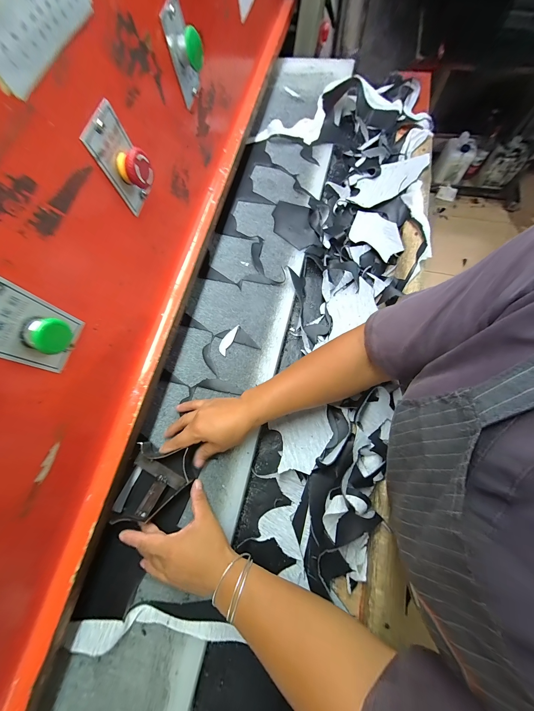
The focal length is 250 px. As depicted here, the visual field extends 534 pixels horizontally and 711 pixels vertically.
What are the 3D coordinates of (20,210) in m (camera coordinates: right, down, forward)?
(-0.202, -0.119, 0.204)

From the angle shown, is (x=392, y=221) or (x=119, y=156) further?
(x=392, y=221)

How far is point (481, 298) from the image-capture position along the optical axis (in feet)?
0.68

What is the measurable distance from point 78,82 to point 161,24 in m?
0.17

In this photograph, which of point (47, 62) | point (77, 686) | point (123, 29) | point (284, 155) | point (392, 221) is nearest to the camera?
point (47, 62)

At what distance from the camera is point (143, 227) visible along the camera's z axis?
342 mm

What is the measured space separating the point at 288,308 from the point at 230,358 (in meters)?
0.15

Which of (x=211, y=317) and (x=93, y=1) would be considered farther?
(x=211, y=317)

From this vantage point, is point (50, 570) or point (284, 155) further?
point (284, 155)

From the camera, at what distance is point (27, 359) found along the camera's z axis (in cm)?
23.0

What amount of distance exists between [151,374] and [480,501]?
40.6cm

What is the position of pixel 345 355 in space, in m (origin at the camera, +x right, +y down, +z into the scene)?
(0.110, 0.000, 0.349)

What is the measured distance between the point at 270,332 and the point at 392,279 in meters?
0.25

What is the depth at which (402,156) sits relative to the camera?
0.56 meters

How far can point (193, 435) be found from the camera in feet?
1.19

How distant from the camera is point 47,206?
22.2 centimetres

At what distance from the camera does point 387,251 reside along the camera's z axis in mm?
505

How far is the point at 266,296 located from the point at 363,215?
0.29 meters

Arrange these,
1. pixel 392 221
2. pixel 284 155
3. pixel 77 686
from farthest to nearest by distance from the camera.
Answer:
pixel 284 155 → pixel 392 221 → pixel 77 686

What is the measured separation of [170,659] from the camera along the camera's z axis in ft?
1.09

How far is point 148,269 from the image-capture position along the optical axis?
14.83 inches

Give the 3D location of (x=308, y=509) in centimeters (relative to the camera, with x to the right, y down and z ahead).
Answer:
(6.4, 24.1, 38.9)

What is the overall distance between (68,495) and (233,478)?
0.27 meters
